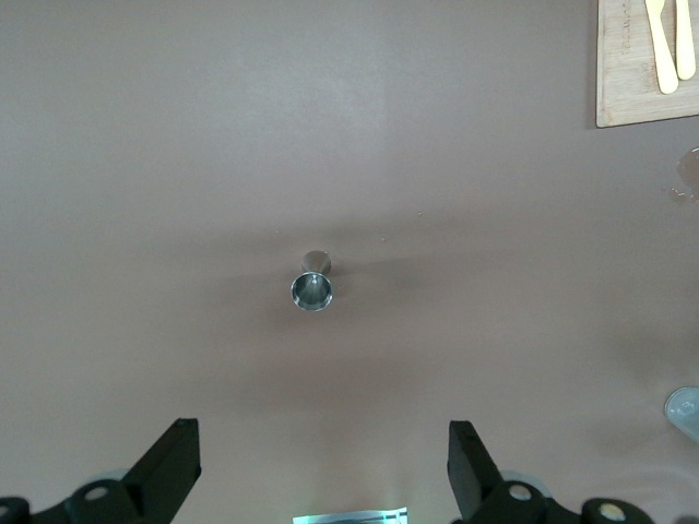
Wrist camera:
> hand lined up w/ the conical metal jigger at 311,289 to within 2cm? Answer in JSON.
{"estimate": false}
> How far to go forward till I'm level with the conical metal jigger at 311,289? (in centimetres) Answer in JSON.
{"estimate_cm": 33.5}
